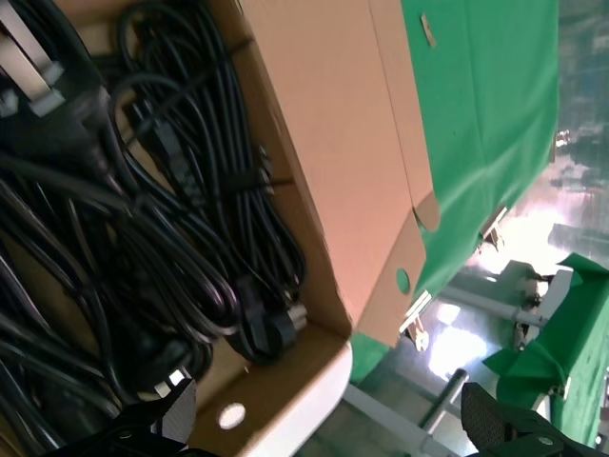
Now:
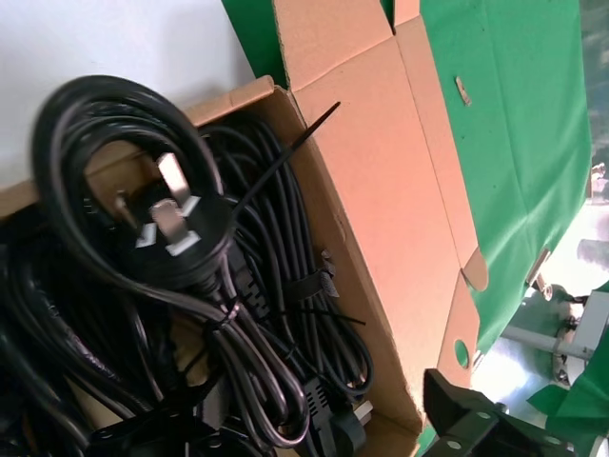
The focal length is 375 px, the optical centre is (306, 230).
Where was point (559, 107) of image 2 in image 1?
[529, 66]
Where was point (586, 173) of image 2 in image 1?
[551, 137]
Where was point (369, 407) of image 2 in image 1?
[303, 310]
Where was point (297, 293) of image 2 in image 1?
[233, 187]
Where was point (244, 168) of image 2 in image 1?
[184, 56]
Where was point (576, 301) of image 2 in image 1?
[542, 279]
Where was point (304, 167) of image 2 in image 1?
[242, 59]
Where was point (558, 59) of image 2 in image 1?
[532, 16]
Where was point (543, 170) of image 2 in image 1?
[507, 127]
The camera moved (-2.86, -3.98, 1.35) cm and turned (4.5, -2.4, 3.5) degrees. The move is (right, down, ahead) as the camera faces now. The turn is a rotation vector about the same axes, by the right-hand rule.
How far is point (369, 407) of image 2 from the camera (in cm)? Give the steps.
Match in image 1: (303, 310)
Lens distortion: small
Without the rotation = (303, 310) rotated by (-4.5, 2.4, -3.5) degrees = (325, 341)
Parallax in y = 341 - 407 = -66 px
Pixels from centre = 341 - 230 = 111 px
Depth = (focal length * move down - pixels from centre * move ahead) / parallax = (375 * (-3.98) - 111 * 1.35) / (-66) = (-1492.5 - 149.85) / (-66) = -1642.35 / (-66) = 24.9 cm
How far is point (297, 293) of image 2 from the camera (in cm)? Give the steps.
Match in image 1: (233, 187)
Lens distortion: small
Without the rotation = (233, 187) rotated by (-4.5, 2.4, -3.5) degrees = (248, 221)
Parallax in y = 221 - 293 = -72 px
Pixels from centre = 221 - 230 = -9 px
Depth = (focal length * move down - pixels from centre * move ahead) / parallax = (375 * (-3.98) - (-9) * 1.35) / (-72) = (-1492.5 - (-12.15)) / (-72) = -1480.35 / (-72) = 20.6 cm
